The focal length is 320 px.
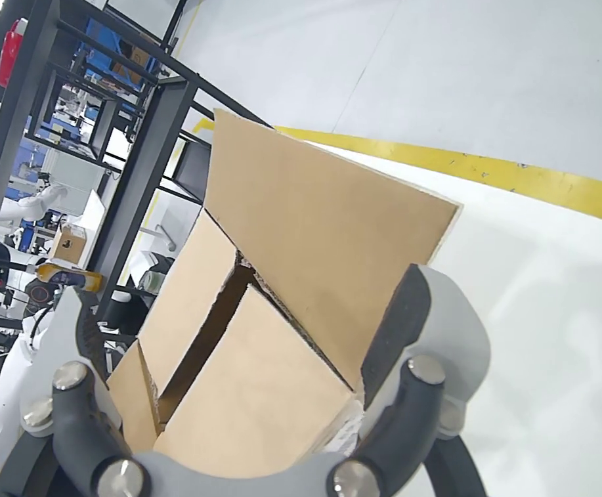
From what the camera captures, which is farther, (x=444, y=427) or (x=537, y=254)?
(x=537, y=254)

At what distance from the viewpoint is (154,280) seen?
3.529 ft

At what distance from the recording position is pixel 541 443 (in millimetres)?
260

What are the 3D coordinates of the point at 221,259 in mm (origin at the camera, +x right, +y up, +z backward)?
(-86, -14, -332)

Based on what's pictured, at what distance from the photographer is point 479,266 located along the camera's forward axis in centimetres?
32.2

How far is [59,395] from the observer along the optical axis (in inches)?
2.57

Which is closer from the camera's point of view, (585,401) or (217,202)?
(585,401)

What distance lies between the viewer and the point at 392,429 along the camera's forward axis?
6.9cm

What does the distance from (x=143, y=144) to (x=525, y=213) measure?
1.045 m

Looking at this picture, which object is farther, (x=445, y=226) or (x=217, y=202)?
(x=217, y=202)

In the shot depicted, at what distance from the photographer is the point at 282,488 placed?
58mm

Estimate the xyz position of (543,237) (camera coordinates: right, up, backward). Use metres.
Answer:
(0.205, 0.008, -0.292)

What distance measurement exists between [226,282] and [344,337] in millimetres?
170

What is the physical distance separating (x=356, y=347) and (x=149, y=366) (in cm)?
33.9

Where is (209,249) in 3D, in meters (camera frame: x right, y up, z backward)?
(-0.106, -0.004, -0.354)

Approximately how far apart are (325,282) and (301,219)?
4.7 centimetres

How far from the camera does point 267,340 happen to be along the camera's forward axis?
0.240m

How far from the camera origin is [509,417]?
0.917ft

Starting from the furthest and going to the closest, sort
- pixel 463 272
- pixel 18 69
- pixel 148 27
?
pixel 148 27 → pixel 18 69 → pixel 463 272

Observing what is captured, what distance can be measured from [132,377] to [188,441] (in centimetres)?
19.9

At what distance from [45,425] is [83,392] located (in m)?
0.011

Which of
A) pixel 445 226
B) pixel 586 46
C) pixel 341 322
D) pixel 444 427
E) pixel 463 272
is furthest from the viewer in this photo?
pixel 586 46

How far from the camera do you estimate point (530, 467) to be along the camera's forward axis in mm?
260
